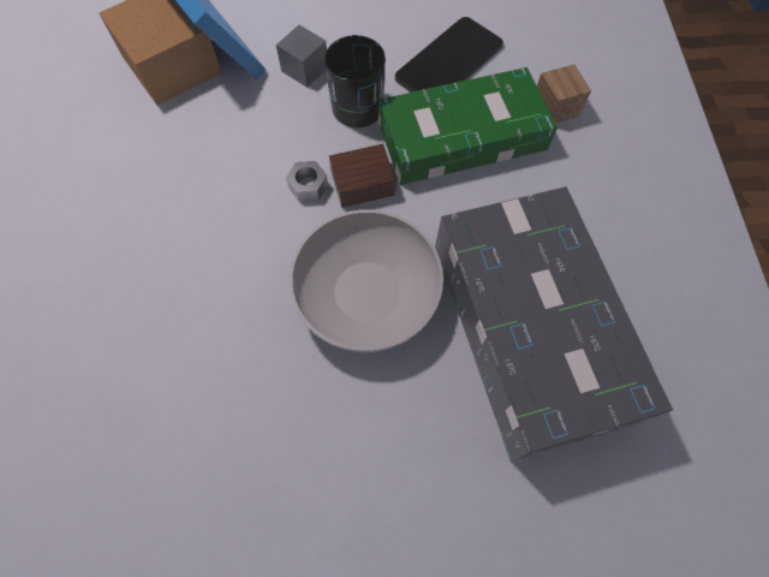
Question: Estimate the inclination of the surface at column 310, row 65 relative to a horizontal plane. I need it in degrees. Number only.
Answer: 90

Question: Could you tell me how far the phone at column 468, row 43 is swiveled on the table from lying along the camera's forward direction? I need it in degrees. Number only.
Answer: 41

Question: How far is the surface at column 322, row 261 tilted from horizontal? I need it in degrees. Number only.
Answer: 33

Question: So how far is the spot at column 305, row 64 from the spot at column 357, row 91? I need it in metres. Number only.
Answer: 0.09

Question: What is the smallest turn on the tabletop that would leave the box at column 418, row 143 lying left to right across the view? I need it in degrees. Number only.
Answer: 16

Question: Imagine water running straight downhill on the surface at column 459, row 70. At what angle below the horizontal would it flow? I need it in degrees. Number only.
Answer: 1

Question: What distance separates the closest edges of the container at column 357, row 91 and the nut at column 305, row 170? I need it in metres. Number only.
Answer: 0.07

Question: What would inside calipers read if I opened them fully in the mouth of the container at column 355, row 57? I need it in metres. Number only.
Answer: 0.06

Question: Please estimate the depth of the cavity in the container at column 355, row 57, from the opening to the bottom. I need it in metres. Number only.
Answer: 0.07

